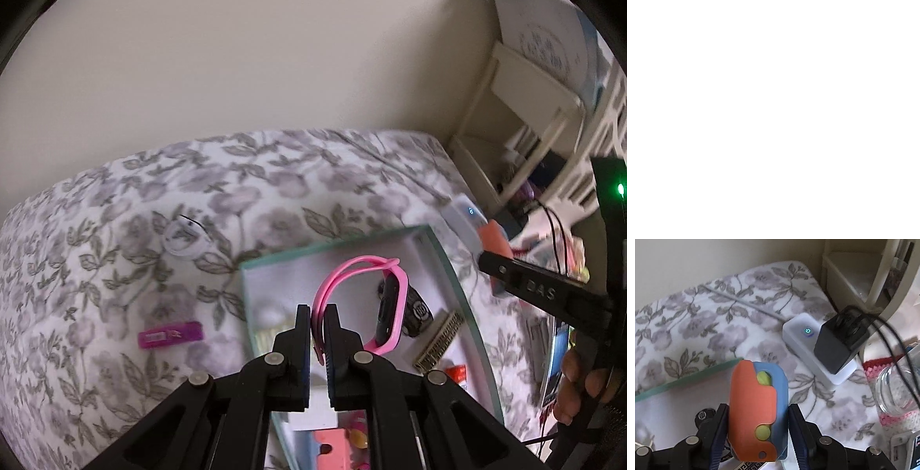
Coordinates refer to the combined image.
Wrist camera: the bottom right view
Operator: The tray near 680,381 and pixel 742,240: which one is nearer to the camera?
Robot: The tray near 680,381
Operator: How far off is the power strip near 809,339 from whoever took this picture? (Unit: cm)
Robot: Approximately 23.1 centimeters
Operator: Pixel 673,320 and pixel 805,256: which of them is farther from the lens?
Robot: Pixel 805,256
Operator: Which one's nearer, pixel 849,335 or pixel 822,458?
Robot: Pixel 822,458
